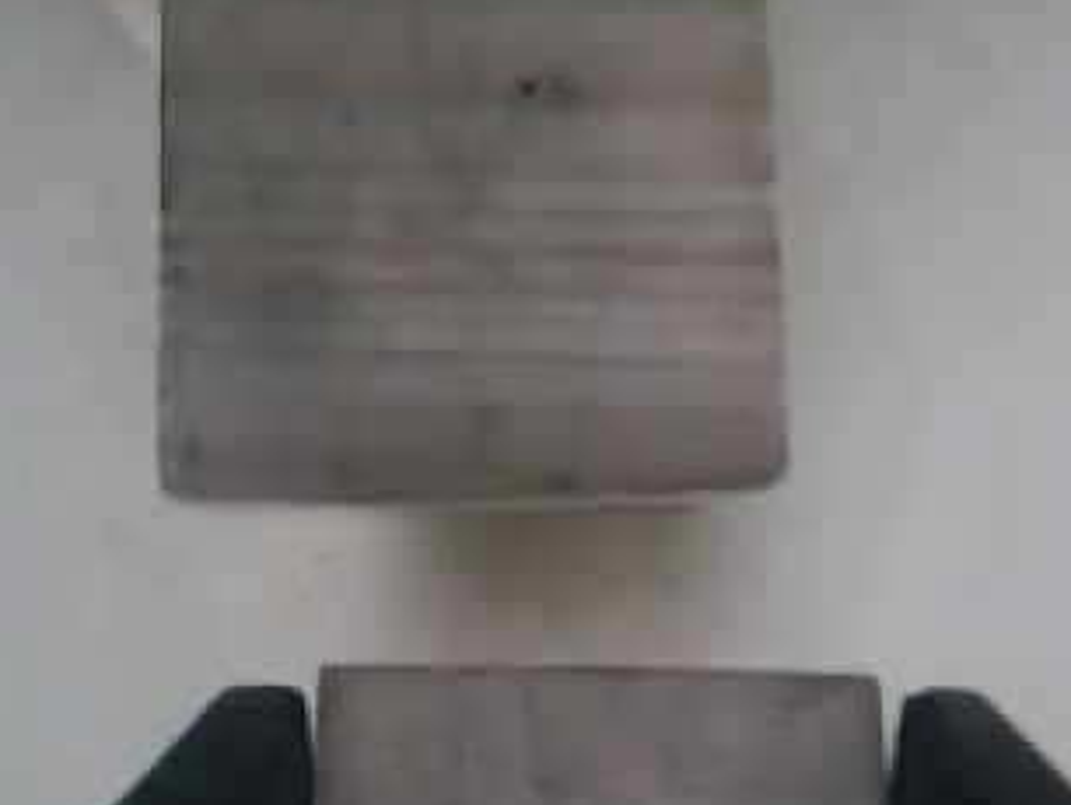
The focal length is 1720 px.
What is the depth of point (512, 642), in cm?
18.4
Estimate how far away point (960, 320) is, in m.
0.192
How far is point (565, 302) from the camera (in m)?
0.135
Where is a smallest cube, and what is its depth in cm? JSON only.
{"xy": [470, 162], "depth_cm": 13.6}
